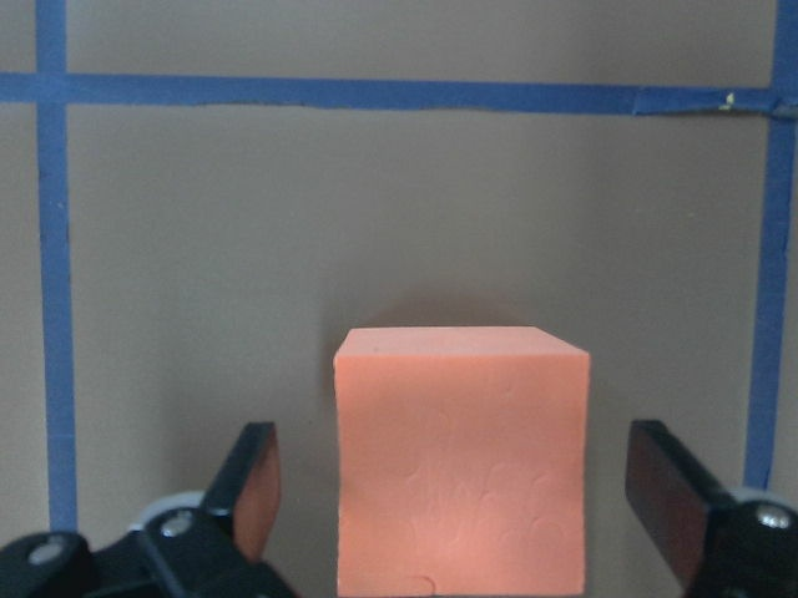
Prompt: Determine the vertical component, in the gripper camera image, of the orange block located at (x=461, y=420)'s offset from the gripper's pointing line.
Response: Up: 0.5 in

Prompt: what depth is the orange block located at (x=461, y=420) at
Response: ~5.4 in

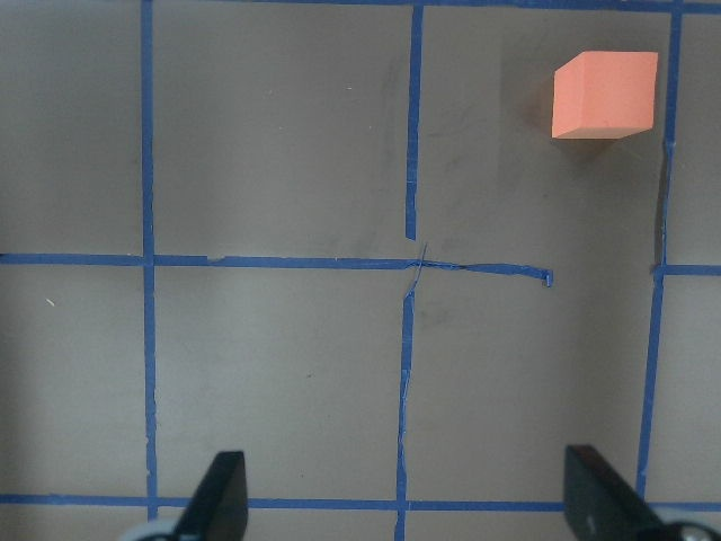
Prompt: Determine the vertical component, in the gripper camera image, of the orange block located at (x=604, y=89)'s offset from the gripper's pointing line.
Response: Up: 7.0 in

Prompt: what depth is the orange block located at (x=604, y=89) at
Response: ~16.5 in

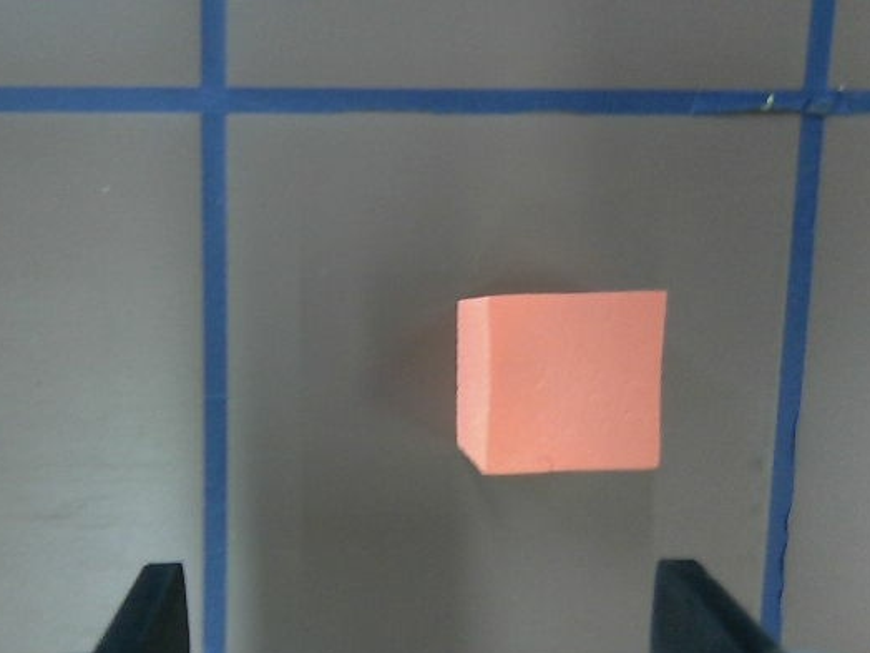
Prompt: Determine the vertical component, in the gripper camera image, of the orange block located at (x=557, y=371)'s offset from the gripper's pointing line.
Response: Up: 1.0 in

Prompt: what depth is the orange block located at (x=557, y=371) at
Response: ~10.3 in

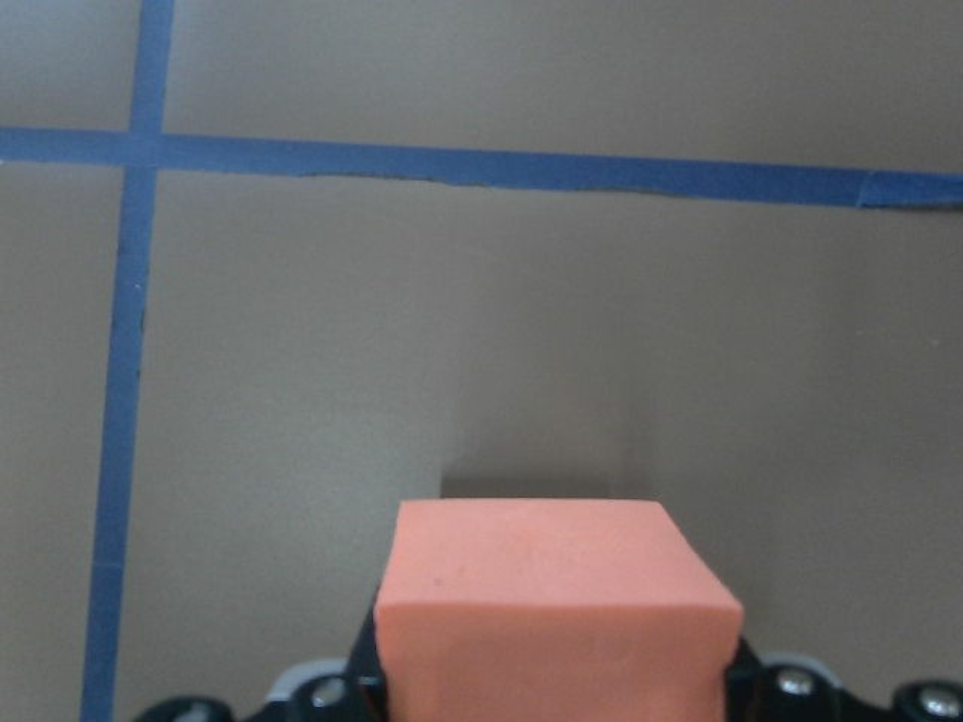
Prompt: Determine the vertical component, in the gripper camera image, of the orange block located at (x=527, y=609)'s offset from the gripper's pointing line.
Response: Up: 0.9 in

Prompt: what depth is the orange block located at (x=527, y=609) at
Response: ~4.5 in

